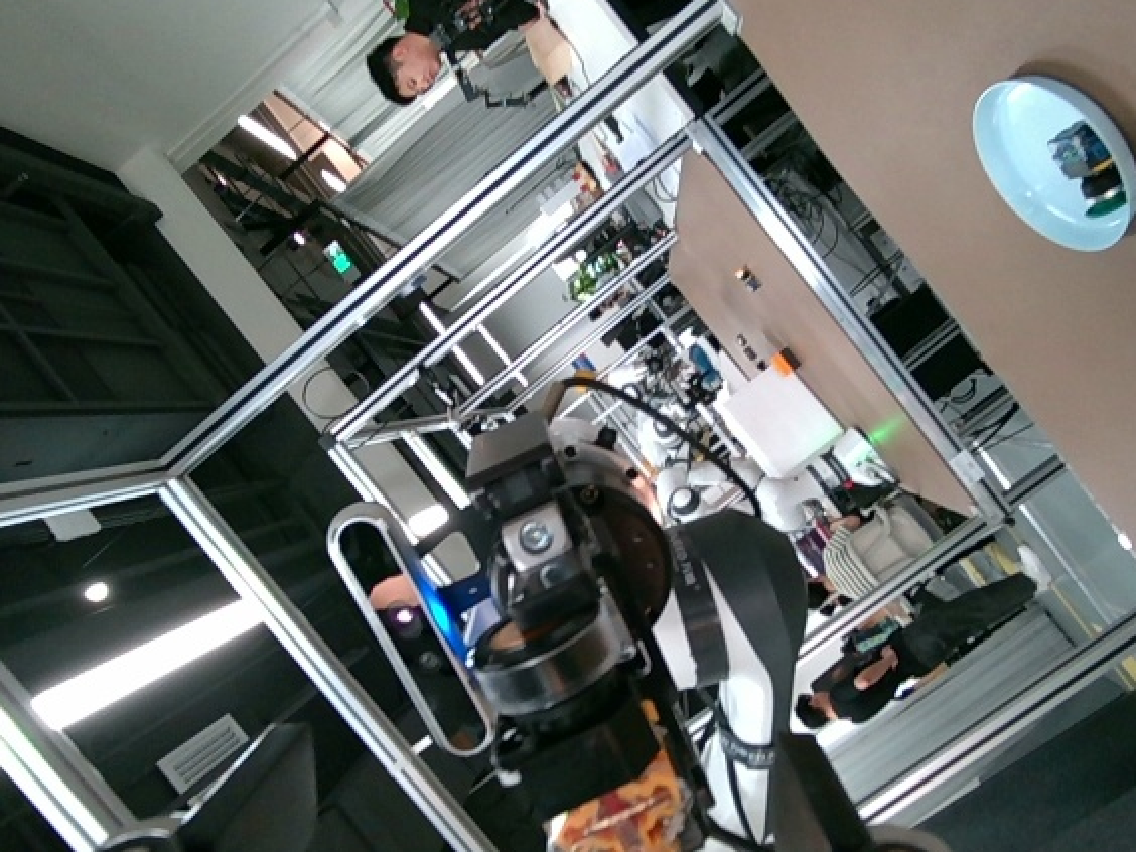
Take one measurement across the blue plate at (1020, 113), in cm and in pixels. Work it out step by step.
Real size ≈ 17.8 cm
Edges: (987, 90), (1125, 228)
Apparent size = sqrt((1125 - 987)^2 + (228 - 90)^2) = 195 px
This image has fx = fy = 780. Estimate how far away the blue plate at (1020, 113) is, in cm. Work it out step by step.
Distance from the camera = focal length * real size / apparent size = 780 * 17.8 / 195 = 71.2 cm
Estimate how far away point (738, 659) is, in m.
0.45
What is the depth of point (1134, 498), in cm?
105.7
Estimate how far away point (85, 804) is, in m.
0.79
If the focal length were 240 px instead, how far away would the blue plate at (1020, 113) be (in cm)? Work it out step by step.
Distance from the camera = focal length * real size / apparent size = 240 * 17.8 / 195 = 21.9 cm
